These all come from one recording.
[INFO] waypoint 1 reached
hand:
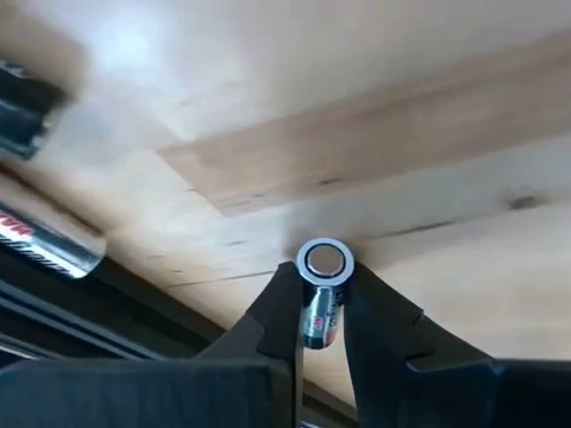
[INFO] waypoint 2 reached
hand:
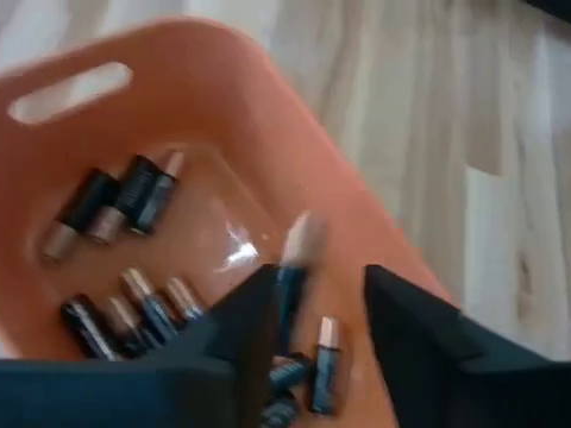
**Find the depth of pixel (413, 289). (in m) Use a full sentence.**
In camera coordinates, pixel (413, 289) has a depth of 0.087 m.

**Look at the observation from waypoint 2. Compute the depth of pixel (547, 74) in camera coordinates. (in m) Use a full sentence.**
Measured from the camera, pixel (547, 74) is 0.346 m away.

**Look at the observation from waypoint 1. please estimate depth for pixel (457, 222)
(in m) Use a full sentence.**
The camera's distance to pixel (457, 222) comes out to 0.084 m.

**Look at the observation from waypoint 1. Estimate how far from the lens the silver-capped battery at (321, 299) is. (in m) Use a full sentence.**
The silver-capped battery at (321, 299) sits 0.096 m from the camera.

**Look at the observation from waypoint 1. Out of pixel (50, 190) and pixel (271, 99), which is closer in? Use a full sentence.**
From the camera's viewpoint, the closer of pixel (50, 190) and pixel (271, 99) is pixel (271, 99).

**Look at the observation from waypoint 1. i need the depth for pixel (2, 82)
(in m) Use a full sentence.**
Pixel (2, 82) sits 0.065 m from the camera.

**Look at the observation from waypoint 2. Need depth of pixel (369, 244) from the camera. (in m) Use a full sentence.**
The distance from the camera to pixel (369, 244) is 0.176 m.

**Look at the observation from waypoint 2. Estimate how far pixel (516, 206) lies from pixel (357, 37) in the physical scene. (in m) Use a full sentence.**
Measured point to point, pixel (357, 37) and pixel (516, 206) are 0.177 m apart.

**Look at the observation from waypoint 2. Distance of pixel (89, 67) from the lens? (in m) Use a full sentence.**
Judging by eye, pixel (89, 67) is 0.151 m from the camera.

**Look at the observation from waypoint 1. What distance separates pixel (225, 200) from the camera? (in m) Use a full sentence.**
Seen from the camera, pixel (225, 200) lies at a depth of 0.088 m.

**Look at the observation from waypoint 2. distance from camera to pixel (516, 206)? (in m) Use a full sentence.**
Judging by eye, pixel (516, 206) is 0.289 m from the camera.

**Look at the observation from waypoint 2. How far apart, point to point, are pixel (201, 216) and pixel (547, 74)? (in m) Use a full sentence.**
In the real scene, pixel (201, 216) and pixel (547, 74) are separated by 0.339 m, point to point.

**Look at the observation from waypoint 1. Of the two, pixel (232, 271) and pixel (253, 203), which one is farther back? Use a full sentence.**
Checking pixel (232, 271) against pixel (253, 203), the farther from the camera turns out to be pixel (232, 271).

